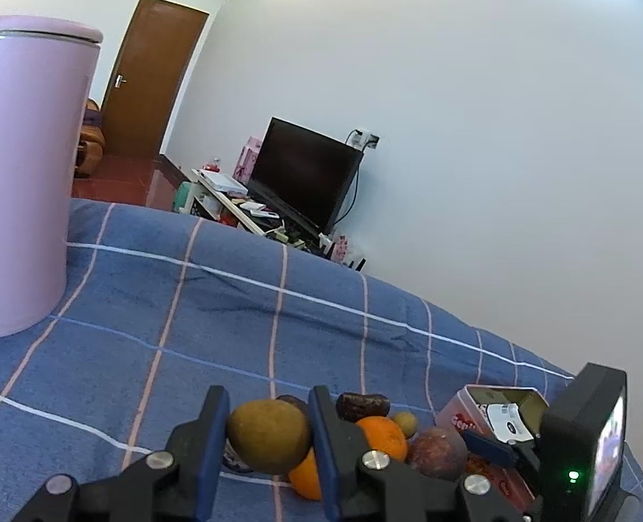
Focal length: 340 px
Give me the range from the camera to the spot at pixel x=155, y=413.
17.2 cm

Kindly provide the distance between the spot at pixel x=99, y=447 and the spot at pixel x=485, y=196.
140.6 cm

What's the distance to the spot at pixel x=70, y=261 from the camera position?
25.1 cm

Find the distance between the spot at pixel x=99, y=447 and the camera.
13.1 cm

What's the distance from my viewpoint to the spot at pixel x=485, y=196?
124.1 cm

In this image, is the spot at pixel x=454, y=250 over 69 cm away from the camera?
Yep

